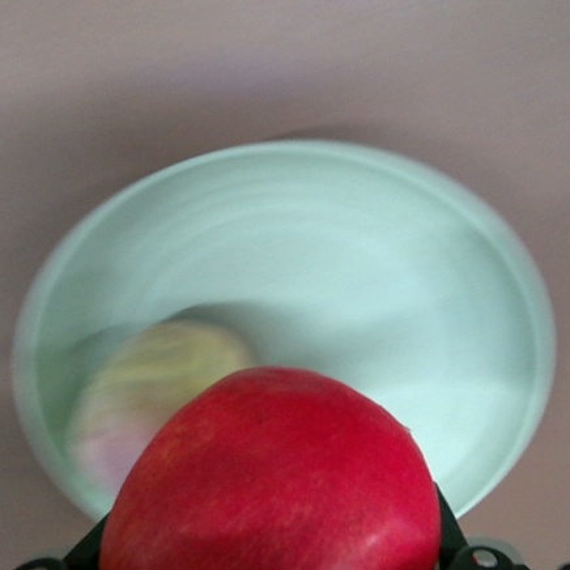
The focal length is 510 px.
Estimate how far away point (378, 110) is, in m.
0.190
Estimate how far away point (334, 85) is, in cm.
18.5
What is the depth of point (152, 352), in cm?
21.2
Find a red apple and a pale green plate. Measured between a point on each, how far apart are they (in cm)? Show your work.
Red apple: at (277, 506), depth ≈ 9.5 cm
Pale green plate: at (358, 267), depth ≈ 21.3 cm
Gap across the image ≈ 6.2 cm
Depth gap = 21.3 − 9.5 = 11.8 cm
Straight-line distance = √(gap across the image² + depth gap²) = √(6.2² + 11.8²) = 13.3 cm
